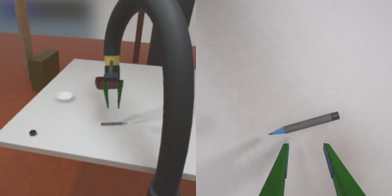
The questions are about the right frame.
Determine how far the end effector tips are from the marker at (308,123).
6.8 cm

